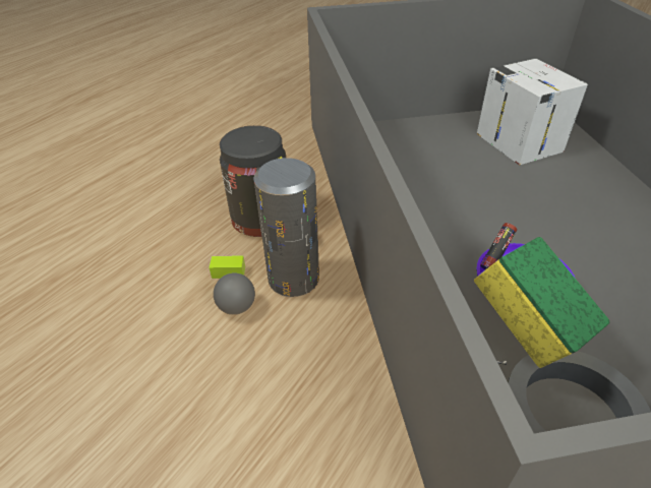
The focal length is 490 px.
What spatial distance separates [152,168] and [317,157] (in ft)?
0.747

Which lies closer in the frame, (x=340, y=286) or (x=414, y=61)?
(x=340, y=286)

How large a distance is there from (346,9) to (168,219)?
1.155ft

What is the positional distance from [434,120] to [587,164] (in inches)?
8.73

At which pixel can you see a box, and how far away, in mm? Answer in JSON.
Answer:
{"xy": [529, 110], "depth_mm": 608}

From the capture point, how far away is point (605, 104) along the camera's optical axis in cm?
66.8

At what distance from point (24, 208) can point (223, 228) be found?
0.257 m

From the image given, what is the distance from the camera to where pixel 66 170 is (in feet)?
2.198

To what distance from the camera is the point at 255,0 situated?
4.035 feet

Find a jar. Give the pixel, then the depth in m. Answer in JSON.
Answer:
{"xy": [241, 169], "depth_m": 0.497}

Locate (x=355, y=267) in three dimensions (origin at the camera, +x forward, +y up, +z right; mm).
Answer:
(520, -25, 32)

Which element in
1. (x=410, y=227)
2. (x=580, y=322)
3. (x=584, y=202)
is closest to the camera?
(x=410, y=227)

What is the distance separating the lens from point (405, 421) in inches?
15.19

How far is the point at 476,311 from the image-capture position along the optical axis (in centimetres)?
46.9

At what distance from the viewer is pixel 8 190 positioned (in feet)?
2.089

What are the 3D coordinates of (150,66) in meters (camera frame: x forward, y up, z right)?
(0.931, 0.337, -0.333)

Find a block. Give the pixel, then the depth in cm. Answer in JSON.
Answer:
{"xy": [226, 265], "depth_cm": 50.1}

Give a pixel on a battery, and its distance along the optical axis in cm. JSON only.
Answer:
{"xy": [498, 245], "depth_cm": 47.5}

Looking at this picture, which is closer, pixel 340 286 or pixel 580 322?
pixel 580 322

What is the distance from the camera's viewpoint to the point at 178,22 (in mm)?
1114

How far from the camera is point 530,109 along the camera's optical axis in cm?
60.6
